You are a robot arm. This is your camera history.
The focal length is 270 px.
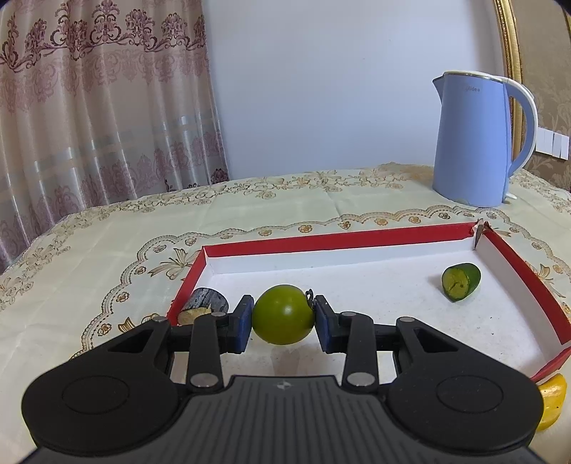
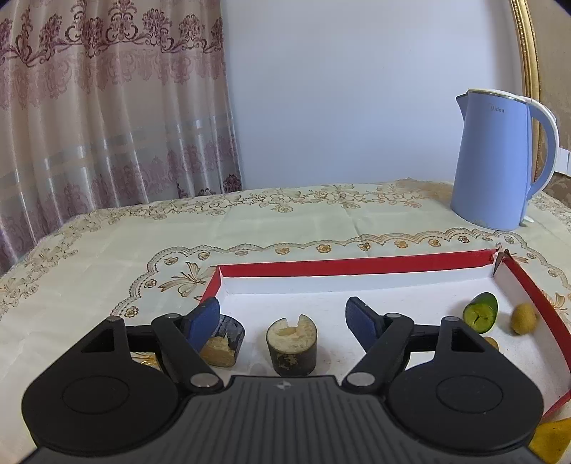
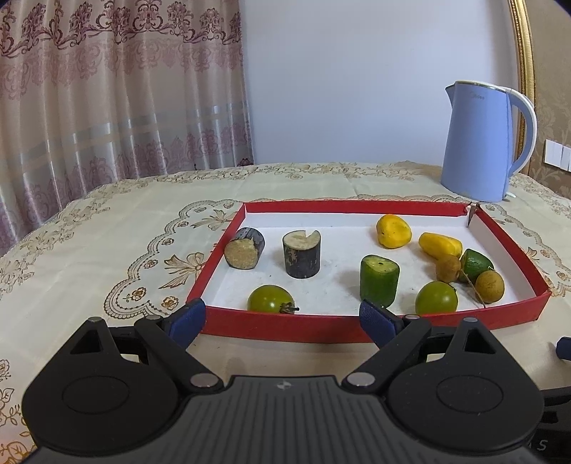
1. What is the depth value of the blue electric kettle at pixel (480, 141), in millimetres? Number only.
368
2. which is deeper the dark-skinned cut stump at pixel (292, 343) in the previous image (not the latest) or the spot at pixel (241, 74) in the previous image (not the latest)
spot at pixel (241, 74) in the previous image (not the latest)
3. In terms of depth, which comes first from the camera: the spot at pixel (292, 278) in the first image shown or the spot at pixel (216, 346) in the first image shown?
spot at pixel (216, 346) in the first image shown
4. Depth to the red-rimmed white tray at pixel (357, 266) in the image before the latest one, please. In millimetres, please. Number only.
247
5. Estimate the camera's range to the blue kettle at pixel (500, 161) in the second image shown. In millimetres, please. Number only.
304
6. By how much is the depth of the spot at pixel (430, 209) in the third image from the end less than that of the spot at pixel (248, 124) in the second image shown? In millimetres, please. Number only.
786
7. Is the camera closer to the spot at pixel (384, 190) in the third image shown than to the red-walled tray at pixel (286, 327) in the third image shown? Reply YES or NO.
NO
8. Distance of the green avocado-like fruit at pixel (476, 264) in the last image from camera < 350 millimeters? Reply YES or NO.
YES
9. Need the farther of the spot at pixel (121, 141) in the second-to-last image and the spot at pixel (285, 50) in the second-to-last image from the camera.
spot at pixel (285, 50) in the second-to-last image
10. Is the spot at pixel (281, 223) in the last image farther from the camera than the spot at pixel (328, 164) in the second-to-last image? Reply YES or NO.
NO
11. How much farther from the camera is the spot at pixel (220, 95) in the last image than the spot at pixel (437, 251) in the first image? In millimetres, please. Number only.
861
